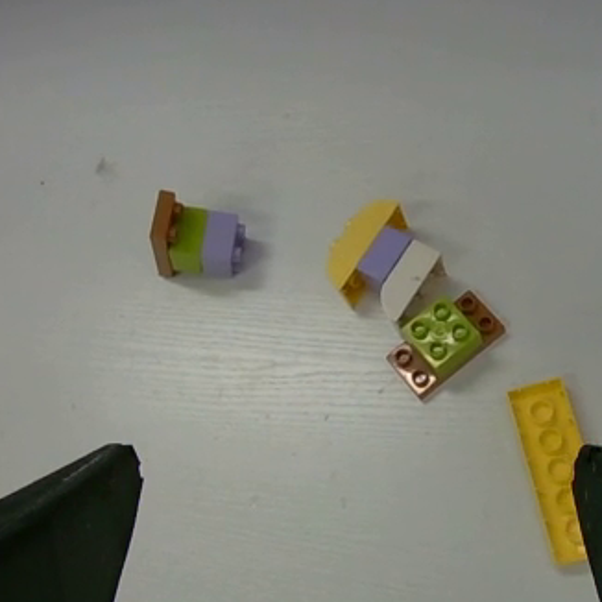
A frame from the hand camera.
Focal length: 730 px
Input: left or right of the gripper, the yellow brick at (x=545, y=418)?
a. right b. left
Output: a
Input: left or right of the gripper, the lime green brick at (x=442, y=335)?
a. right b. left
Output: a
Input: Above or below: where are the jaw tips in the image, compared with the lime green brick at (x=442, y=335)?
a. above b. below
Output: b
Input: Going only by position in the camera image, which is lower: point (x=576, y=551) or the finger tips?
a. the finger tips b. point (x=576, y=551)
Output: b
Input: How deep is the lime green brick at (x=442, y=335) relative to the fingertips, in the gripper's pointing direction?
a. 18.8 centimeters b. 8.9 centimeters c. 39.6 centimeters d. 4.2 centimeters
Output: a
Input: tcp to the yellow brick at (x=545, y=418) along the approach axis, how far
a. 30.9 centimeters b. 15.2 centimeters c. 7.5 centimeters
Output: b
